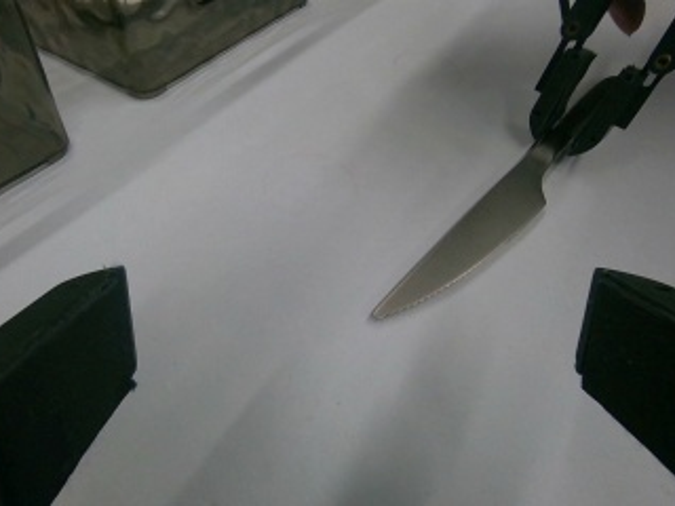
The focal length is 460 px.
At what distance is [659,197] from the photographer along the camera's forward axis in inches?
8.65

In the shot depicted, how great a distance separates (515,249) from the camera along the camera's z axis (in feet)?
0.613

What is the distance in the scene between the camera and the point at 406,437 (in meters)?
0.134

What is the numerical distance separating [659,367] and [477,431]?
0.076 metres

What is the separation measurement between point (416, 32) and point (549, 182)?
14.1 centimetres

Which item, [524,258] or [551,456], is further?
[524,258]

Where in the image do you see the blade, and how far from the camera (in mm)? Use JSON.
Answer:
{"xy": [469, 239], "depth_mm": 184}

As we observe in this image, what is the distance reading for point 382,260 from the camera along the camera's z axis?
0.174 m

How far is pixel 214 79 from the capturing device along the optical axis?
0.232 metres

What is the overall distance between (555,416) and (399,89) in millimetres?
177

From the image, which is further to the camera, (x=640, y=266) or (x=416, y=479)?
(x=640, y=266)

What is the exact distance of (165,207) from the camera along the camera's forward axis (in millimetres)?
176

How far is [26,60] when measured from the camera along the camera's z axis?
0.504 feet

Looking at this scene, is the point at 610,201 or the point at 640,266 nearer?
the point at 640,266

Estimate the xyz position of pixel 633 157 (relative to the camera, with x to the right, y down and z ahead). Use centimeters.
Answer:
(14.9, -4.8, 23.7)

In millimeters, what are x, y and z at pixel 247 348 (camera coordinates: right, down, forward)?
(-29, 31, 145)

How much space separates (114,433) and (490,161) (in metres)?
0.189

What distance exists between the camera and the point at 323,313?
0.156 metres
